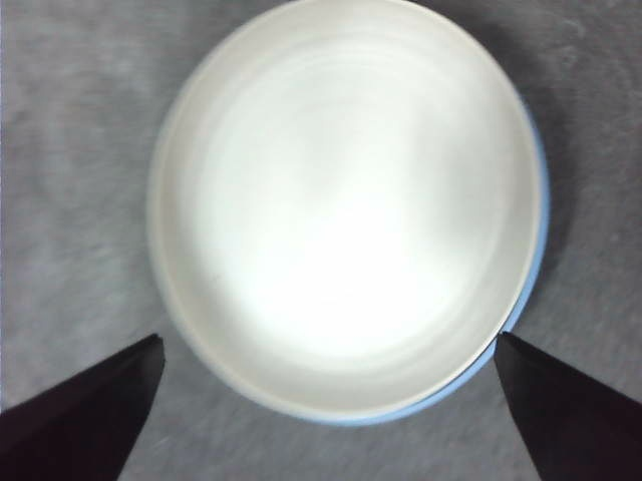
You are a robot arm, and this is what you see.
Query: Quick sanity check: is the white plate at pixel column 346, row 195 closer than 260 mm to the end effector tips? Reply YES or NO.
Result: YES
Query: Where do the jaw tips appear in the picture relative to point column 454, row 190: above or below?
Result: below
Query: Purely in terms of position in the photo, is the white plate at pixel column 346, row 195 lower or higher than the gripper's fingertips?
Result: higher
